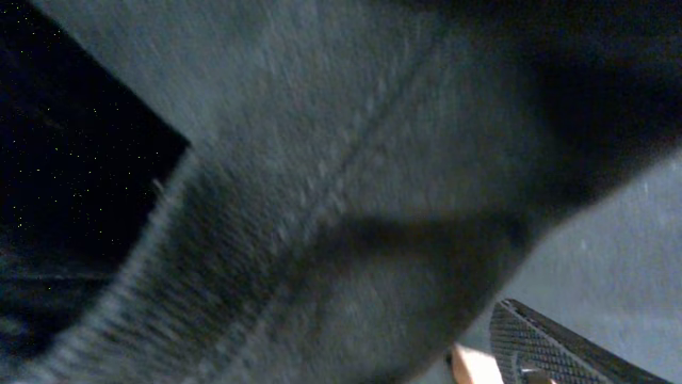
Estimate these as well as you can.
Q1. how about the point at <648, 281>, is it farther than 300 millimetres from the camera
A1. No.

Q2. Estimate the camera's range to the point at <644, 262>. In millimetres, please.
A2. That's 149 millimetres.

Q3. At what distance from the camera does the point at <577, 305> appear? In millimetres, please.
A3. The depth is 158 millimetres.

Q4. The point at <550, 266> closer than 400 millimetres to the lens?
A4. Yes.

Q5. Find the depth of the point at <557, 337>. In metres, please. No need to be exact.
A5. Depth: 0.07 metres.

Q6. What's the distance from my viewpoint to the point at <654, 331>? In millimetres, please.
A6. 147 millimetres.

